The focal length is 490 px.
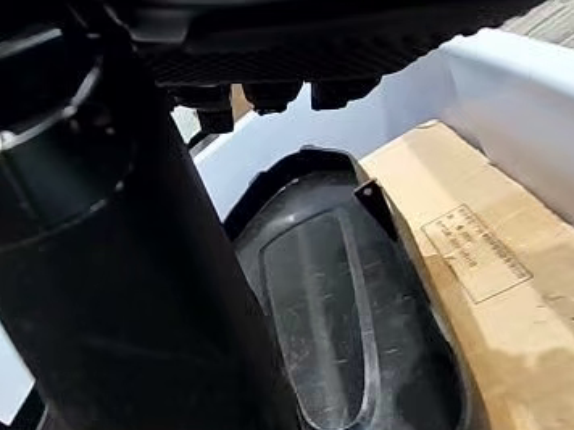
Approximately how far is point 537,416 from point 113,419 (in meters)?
0.185

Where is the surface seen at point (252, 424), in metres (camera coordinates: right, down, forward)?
(-0.005, 0.031, 0.071)

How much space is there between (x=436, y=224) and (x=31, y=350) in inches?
10.73

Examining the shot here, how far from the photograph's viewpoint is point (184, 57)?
6.2 centimetres

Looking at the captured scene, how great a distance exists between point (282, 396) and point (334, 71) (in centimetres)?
5.1

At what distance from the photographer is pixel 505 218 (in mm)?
278

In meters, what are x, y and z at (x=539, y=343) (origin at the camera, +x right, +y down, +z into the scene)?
(0.102, 0.053, 0.218)

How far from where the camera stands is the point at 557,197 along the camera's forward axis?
249mm

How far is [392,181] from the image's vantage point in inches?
14.06

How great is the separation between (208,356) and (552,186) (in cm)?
22.6

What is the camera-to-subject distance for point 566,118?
0.626 ft

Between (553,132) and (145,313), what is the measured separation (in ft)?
0.653

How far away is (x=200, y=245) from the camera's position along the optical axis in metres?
0.064

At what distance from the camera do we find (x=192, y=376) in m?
0.064

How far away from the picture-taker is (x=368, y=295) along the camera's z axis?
25.6 centimetres

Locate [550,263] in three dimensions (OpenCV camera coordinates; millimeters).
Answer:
(119, 22, 243)

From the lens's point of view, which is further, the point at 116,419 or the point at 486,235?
the point at 486,235

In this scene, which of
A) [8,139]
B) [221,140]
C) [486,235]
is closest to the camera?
[8,139]

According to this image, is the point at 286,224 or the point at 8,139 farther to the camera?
the point at 286,224

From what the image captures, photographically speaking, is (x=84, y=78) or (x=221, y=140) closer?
(x=84, y=78)

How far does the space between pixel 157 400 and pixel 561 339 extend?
0.652ft

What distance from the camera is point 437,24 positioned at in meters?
0.062

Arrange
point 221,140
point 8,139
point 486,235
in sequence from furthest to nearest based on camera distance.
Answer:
1. point 221,140
2. point 486,235
3. point 8,139
